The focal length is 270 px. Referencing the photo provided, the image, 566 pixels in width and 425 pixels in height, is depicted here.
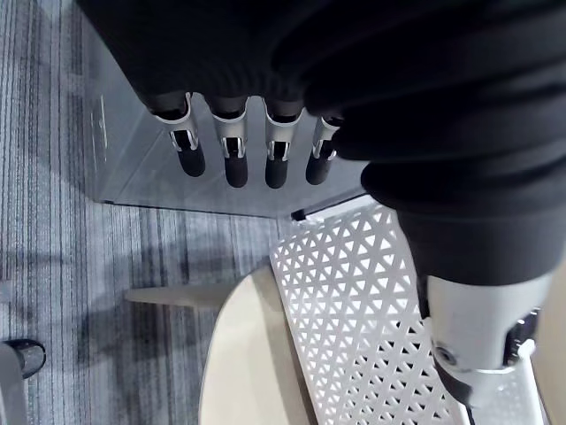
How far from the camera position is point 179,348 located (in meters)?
0.599

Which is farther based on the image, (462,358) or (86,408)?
(86,408)

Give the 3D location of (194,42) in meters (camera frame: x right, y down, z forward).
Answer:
(-0.022, -0.041, 0.061)

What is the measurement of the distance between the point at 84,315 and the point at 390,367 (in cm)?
57.7

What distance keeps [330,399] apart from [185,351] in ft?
1.638

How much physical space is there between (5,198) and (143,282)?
277 mm

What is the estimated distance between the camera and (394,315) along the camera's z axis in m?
0.156

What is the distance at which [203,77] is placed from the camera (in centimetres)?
7.3

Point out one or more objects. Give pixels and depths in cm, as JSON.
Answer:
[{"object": "basket wall", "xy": [354, 310], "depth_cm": 17.8}]

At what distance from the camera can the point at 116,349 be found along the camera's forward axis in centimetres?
53.0

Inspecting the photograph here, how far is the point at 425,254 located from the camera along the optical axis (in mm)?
73

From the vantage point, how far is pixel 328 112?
68 millimetres

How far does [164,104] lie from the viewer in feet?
0.314

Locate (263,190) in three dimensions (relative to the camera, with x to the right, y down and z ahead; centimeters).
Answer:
(-6.4, -7.5, 66.3)

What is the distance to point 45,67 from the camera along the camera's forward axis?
0.535m

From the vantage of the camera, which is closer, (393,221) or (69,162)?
(393,221)

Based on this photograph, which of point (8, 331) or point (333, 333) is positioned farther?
point (8, 331)

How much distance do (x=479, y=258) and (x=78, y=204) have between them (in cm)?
66.4
